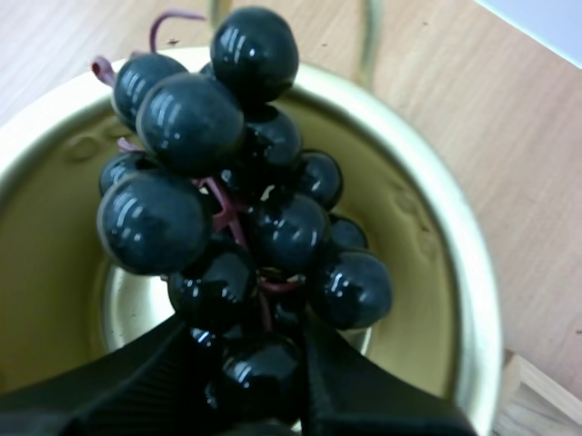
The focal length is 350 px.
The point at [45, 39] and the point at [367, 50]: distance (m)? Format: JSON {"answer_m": 0.168}
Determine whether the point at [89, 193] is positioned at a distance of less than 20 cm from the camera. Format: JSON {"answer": true}
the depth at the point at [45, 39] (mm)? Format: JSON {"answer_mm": 182}
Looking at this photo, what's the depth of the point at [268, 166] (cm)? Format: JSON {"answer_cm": 9.3}
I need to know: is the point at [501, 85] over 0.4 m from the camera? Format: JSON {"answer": false}
